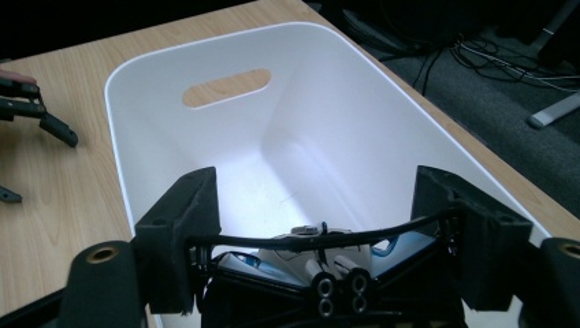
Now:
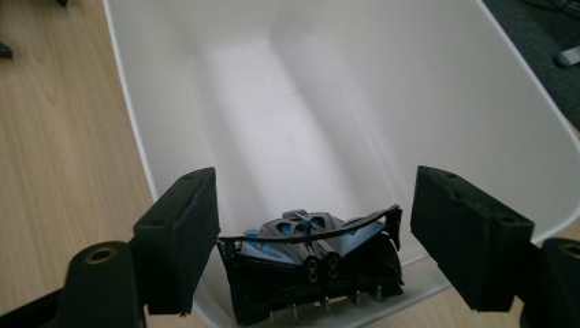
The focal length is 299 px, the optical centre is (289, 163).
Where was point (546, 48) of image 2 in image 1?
[517, 113]
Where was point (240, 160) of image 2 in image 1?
hidden
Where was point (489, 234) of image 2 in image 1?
on the gripper
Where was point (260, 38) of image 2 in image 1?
[252, 155]
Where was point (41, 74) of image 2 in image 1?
[46, 215]
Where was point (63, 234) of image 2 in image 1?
out of view
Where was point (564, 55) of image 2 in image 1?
[535, 117]
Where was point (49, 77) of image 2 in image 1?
[54, 216]
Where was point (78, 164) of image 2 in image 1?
hidden
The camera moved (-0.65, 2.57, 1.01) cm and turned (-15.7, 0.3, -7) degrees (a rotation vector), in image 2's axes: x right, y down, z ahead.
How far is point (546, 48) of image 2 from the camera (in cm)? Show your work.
Match in image 1: (517, 113)
Lens distortion: small
Corrected for the turn = (517, 113) rotated by (15.7, -0.3, 7) degrees = (541, 55)
Disparity in y = 55 − 48 = 7 px, too small to triangulate
Depth ≈ 132.0 cm
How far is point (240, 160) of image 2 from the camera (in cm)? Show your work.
Match in image 1: hidden, so can't triangulate
Depth ≈ 26.9 cm
